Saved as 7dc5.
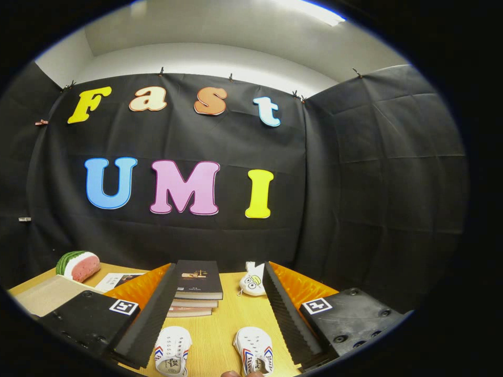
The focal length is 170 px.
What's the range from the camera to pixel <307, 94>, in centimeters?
From the lens, pixel <307, 94> is about 129.7cm away.
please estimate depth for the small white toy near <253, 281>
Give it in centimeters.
Looking through the camera, the small white toy near <253, 281> is about 56.7cm away.
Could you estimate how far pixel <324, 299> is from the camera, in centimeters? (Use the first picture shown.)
Measured from the camera, pixel <324, 299> is 7.1cm away.
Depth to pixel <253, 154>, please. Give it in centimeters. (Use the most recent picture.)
Looking through the camera, pixel <253, 154> is about 104.0cm away.
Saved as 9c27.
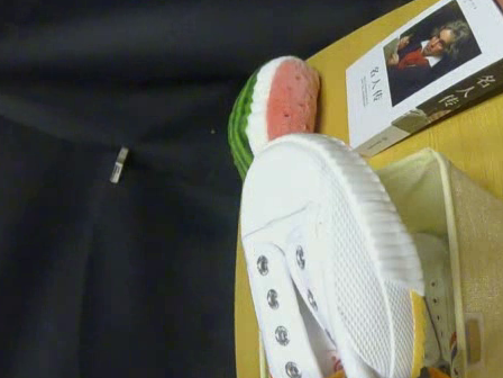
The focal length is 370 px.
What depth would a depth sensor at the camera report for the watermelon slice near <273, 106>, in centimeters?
Seen from the camera, the watermelon slice near <273, 106> lies at a depth of 60.3cm.
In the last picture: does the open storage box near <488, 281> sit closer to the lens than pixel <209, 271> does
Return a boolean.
True
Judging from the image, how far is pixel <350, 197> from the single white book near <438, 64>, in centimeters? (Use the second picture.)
The distance from pixel <350, 197> to the single white book near <438, 64> is 35.9cm.
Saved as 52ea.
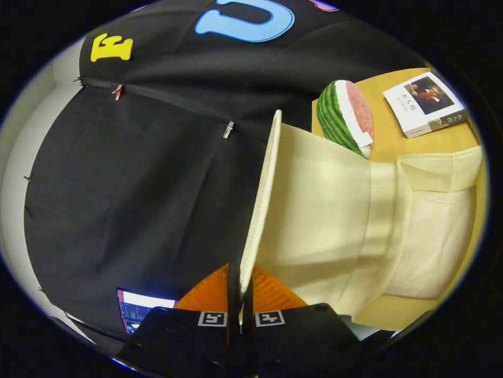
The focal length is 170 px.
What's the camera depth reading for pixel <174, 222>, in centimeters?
The camera sees pixel <174, 222> at a depth of 78.0cm.
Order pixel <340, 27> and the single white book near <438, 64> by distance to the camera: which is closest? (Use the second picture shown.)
Between pixel <340, 27> and the single white book near <438, 64>, the one that comes first in depth is the single white book near <438, 64>.
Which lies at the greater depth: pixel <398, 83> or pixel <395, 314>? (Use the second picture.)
Of pixel <398, 83> and pixel <395, 314>, the one farther from the camera is pixel <398, 83>.
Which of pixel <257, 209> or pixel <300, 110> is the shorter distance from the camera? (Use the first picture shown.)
Looking at pixel <257, 209> and pixel <300, 110>, what sits nearer the lens is pixel <257, 209>.
